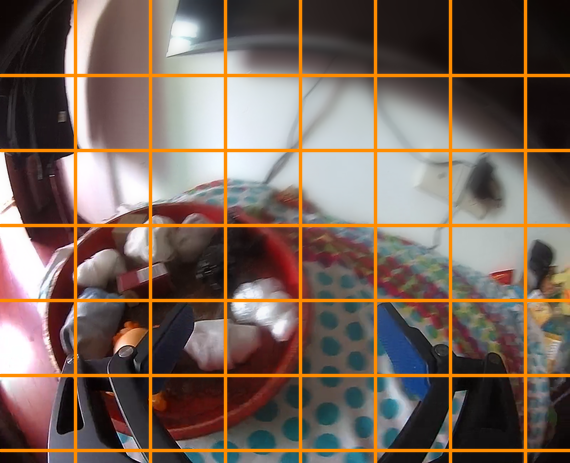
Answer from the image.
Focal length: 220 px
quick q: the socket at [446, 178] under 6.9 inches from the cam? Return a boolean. False
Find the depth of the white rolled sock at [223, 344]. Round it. 7 inches.
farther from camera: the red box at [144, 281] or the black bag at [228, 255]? The black bag.
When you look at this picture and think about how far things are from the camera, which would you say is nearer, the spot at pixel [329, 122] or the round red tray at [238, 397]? The round red tray at [238, 397].
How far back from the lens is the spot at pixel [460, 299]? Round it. 12 inches.
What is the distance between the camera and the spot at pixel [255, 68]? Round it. 13 inches.
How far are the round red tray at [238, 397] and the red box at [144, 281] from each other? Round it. 6 inches.
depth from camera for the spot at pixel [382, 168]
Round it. 15 inches.
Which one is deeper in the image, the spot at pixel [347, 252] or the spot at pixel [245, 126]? The spot at pixel [245, 126].
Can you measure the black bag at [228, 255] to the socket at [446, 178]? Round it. 16 inches.
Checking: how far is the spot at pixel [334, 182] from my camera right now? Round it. 17 inches.
